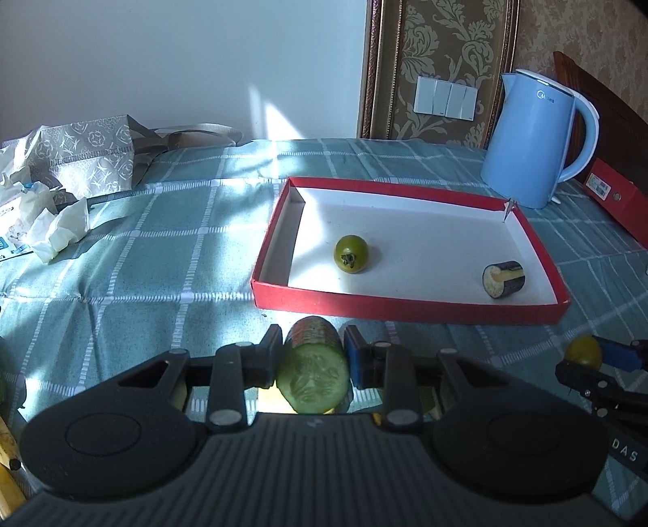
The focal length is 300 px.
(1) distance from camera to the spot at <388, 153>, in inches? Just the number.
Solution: 21.2
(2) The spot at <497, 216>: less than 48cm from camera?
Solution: yes
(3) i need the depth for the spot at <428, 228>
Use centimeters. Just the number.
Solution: 35.3
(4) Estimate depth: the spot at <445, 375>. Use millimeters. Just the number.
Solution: 79
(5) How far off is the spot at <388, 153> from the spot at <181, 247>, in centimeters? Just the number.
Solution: 41.1
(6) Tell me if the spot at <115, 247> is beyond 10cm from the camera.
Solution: yes
